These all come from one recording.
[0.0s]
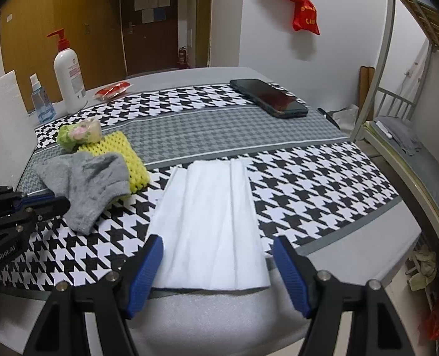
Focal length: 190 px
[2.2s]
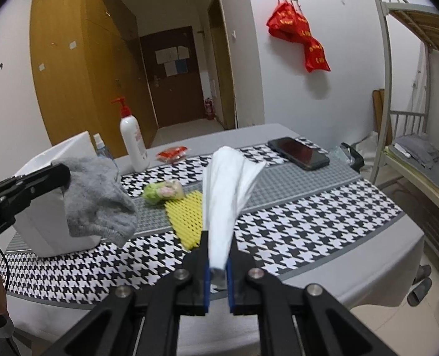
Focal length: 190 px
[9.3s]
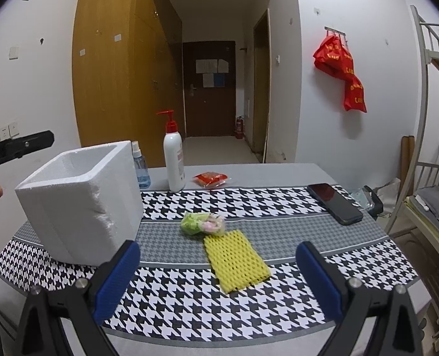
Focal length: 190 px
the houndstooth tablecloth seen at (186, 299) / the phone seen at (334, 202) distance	37.9cm.
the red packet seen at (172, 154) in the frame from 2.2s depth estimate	48.0cm.
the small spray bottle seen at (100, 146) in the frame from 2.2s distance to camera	44.2cm.
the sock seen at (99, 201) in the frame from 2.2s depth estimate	15.0cm.
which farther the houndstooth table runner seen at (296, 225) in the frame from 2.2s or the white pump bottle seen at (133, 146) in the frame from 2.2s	The white pump bottle.
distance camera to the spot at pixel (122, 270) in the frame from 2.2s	22.1cm.
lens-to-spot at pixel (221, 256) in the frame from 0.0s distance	12.4cm.
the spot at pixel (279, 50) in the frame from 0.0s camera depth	113.0cm.
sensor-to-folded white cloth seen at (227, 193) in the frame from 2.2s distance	12.5cm.
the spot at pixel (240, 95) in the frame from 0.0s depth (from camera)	33.7cm.
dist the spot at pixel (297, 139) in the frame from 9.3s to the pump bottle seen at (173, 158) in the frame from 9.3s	117.9cm.
